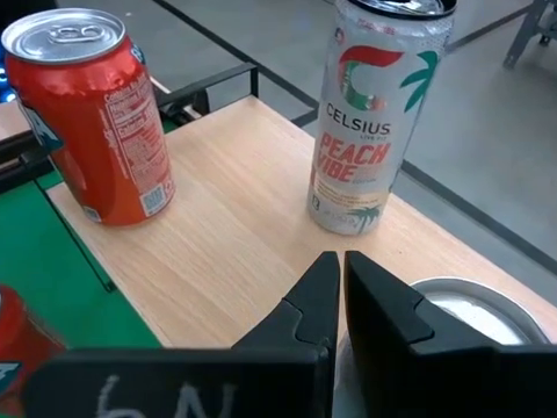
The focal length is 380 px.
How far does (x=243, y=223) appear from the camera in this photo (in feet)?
0.901

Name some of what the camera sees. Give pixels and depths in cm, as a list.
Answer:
- red can (88, 116): 19.6 cm

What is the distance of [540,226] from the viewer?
5.014 feet

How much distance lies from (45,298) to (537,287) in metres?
1.568

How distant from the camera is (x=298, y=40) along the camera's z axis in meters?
2.487

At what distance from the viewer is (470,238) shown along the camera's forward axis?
149.6 centimetres

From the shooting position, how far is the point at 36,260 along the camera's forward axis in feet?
1.378

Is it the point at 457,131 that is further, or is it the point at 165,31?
the point at 165,31

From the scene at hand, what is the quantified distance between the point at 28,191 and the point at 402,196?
4.731 ft

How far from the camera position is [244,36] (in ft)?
8.170

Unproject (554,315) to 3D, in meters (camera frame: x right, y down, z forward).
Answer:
(0.187, 0.072, 0.238)

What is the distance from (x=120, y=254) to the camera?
256 millimetres

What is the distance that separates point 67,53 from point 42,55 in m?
0.011

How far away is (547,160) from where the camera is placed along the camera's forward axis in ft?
5.888

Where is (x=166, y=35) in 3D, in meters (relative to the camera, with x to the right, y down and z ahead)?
(-0.710, -1.113, 2.459)

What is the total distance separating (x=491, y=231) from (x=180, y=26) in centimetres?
227.6

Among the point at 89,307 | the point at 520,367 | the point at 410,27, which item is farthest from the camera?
the point at 89,307

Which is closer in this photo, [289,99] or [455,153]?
[455,153]
